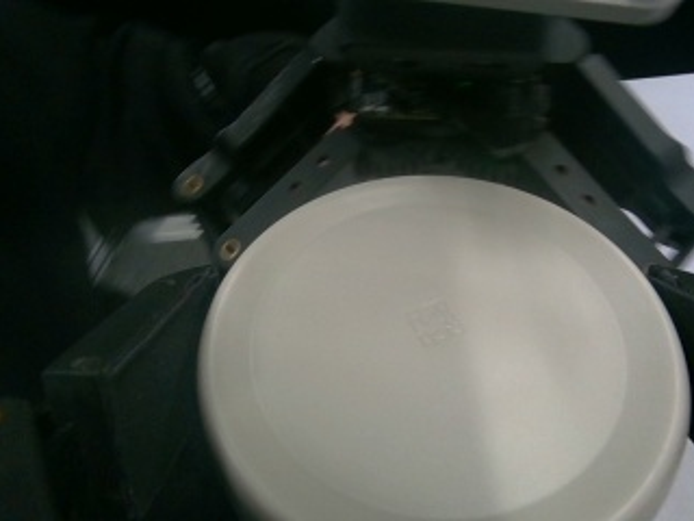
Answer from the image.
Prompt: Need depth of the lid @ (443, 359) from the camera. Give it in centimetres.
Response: About 7.2 centimetres

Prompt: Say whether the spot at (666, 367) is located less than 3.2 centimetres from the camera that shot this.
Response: No

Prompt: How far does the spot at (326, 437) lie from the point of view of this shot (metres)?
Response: About 0.066 metres

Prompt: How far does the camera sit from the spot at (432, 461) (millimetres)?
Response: About 63 millimetres

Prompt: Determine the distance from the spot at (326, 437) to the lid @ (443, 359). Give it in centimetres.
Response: About 2.1 centimetres

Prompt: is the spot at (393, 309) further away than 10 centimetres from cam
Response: No

